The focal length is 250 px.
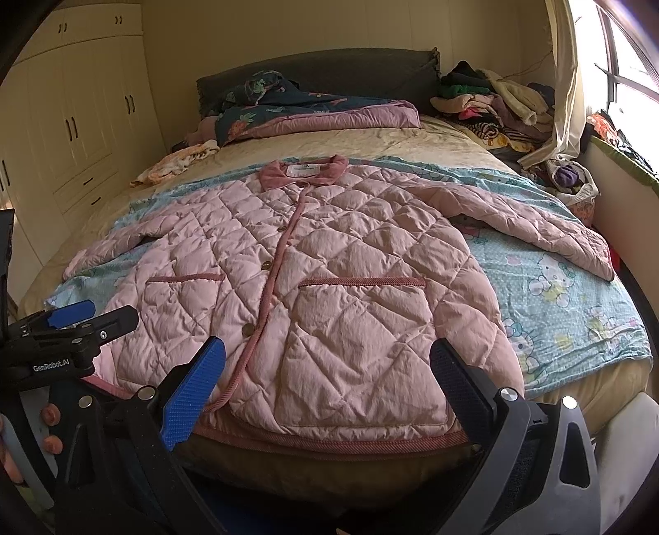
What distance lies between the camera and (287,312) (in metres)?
0.263

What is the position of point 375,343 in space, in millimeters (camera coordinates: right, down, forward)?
(42, 66, 218)

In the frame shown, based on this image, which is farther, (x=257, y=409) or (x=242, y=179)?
(x=242, y=179)

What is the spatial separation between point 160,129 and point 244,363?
3110 mm

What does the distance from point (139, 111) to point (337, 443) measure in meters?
3.085

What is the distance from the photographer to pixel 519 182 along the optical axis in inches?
20.17

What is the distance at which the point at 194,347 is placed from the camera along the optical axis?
236 mm

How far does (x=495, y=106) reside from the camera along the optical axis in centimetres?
113.6

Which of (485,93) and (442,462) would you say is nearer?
(442,462)

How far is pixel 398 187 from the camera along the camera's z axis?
474 millimetres

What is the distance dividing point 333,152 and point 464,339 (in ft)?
2.624

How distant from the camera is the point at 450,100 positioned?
1.322 metres

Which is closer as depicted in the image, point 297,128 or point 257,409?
point 257,409

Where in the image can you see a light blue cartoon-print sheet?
(556,296)

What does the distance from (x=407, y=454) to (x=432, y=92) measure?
7.341 ft

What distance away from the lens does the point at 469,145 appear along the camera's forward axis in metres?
0.862

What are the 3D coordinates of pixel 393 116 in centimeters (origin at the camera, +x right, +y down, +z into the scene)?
(35.3, -83.0, 115.3)

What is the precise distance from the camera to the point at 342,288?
0.274 metres
